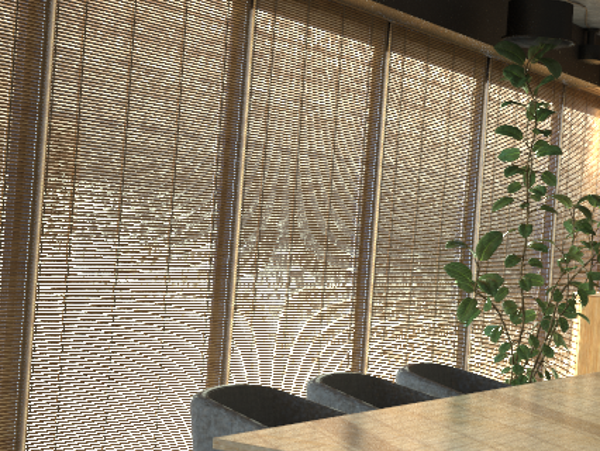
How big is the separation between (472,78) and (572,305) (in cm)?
189

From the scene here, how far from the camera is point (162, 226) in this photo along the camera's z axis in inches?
254

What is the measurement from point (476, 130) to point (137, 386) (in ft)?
12.8

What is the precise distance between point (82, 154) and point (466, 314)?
12.8ft

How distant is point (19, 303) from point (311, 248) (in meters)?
2.30

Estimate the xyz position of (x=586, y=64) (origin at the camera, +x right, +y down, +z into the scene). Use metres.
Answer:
(2.40, -1.36, 10.33)

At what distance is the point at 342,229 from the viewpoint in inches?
308

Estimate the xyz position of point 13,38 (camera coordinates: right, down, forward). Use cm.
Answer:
(-124, -81, 558)

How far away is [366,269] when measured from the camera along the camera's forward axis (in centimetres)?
810

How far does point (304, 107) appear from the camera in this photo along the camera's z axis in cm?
741

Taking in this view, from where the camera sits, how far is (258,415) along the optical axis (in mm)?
5853

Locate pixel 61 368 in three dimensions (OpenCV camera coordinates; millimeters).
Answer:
(-1103, 665, 5917)

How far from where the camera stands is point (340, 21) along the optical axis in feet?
25.1

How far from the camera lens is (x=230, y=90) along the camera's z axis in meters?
6.82

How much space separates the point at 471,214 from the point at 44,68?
4.44m

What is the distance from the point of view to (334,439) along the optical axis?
15.0 feet

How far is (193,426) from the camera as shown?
5.49 m
